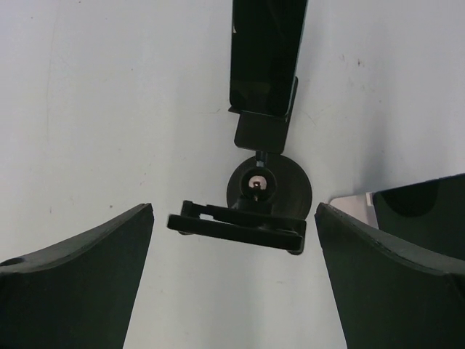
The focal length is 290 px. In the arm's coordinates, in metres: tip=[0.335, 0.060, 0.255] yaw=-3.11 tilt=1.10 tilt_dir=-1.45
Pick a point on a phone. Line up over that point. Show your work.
Phone: pixel (267, 25)
Where the gripper would land: (238, 210)
Error right in the picture ≈ 0.015 m
Error up in the picture ≈ 0.186 m
Picture right, in the arm's axes = (cos(yaw), sin(yaw)) = (cos(-3.11), sin(-3.11)) = (-1.000, -0.032)
Picture up, in the arm's axes = (-sin(yaw), cos(yaw)) = (0.032, -1.000)
Move = error right × picture right + error up × picture up = 0.015 × (-1.000, -0.032) + 0.186 × (0.032, -1.000) = (-0.009, -0.186) m
New position = tip + move = (0.335, 0.060) + (-0.009, -0.186) = (0.326, -0.126) m
Distance to move = √((-0.009)² + (-0.186)²) = 0.186 m
Already lined up (within 0.02 m)? 0.186 ≥ 0.02, so no
